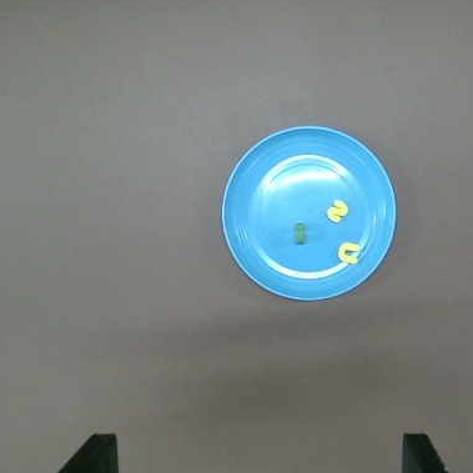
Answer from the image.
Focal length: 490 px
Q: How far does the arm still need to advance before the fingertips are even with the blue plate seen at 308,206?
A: 41.6cm
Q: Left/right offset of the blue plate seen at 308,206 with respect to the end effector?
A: 2.9cm right
